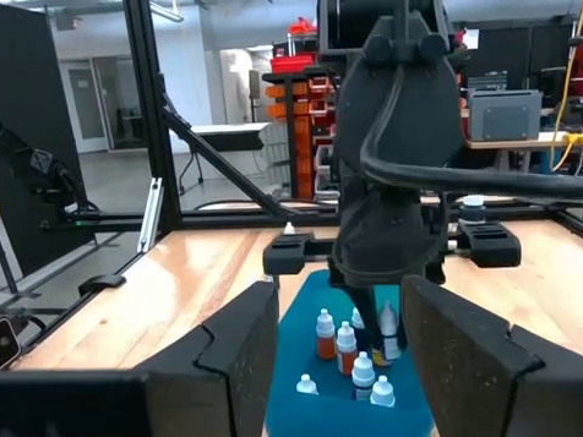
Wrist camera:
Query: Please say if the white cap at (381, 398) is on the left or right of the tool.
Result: Right.
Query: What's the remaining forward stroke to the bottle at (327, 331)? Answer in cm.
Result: 22.4 cm.
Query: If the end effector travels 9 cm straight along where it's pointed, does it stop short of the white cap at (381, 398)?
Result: Yep.
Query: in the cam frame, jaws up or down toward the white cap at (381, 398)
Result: Down.
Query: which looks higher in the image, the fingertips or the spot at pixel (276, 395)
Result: The fingertips.
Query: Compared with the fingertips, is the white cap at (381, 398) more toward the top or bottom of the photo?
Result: Bottom.
